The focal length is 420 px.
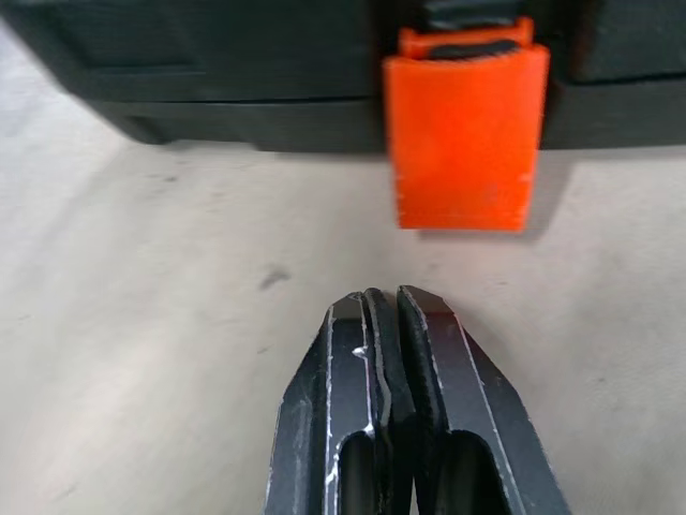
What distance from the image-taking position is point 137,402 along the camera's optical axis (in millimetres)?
99

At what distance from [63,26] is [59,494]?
0.102 meters

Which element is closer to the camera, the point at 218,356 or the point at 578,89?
the point at 578,89

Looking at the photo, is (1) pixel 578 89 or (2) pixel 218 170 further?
(2) pixel 218 170

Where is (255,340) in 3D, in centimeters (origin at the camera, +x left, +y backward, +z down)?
(1.9, -9.9, 1.9)

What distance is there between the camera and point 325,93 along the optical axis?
84 mm

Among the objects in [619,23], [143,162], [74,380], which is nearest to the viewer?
[619,23]

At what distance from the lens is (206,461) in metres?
0.090

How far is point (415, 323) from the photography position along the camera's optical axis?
0.076 m

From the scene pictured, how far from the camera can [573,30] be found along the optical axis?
2.67 inches

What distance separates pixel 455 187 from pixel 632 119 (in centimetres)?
3.6

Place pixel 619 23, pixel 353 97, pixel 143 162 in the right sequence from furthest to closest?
1. pixel 143 162
2. pixel 353 97
3. pixel 619 23

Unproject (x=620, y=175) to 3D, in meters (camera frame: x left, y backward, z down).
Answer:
(-0.065, -0.097, -0.019)

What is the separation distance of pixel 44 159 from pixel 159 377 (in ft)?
0.287

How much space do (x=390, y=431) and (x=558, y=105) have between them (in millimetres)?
66

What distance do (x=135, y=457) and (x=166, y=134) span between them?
3.32 inches

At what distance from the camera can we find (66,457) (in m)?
0.098

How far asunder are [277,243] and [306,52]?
0.153 ft

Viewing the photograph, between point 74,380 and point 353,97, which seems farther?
point 74,380

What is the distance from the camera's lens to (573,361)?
0.084 metres

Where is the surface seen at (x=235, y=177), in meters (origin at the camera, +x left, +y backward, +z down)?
(0.029, -0.118, -0.023)

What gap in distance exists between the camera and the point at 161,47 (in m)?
0.086

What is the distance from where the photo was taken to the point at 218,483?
88 mm
